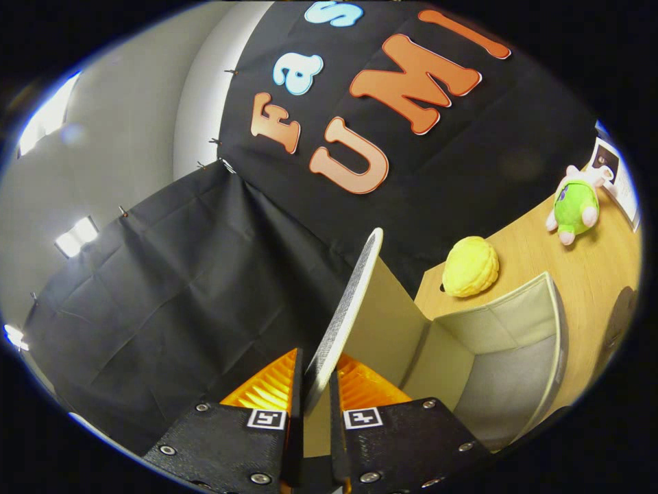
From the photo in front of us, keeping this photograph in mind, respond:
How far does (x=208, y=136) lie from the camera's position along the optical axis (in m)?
1.173

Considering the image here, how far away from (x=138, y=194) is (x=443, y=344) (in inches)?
95.50

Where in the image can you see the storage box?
[508, 357]

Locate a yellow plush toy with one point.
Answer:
[471, 266]

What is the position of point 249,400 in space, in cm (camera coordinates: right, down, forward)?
(-3.5, 7.9, 7.4)

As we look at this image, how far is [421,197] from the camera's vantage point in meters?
0.722

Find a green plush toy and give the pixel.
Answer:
(576, 206)

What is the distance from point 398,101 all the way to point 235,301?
96.1cm

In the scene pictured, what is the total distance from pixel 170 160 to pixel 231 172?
1108 mm

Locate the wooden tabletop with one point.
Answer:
(591, 274)

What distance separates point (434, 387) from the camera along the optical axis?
8.81 inches

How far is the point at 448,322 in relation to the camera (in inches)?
10.95

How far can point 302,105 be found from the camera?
0.701m

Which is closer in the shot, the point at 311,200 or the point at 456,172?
the point at 456,172

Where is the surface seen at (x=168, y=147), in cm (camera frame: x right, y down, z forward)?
(-143.7, -106.8, 146.4)

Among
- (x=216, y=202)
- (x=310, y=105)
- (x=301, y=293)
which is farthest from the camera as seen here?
(x=216, y=202)

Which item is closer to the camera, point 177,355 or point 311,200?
point 177,355

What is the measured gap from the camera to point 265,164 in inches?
41.08

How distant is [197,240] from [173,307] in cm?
35.0

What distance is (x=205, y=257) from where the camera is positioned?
32.25 inches

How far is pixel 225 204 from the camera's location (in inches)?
40.58
